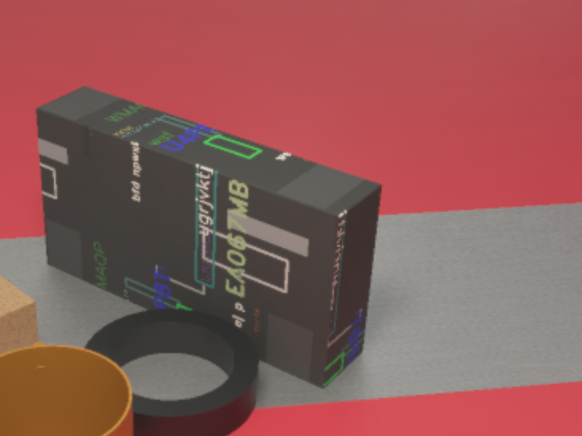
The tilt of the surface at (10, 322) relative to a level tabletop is 89 degrees.
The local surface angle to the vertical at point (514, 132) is 90 degrees.
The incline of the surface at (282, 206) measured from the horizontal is 89 degrees.
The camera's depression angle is 30 degrees.
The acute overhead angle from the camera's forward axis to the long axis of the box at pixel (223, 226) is 59 degrees.
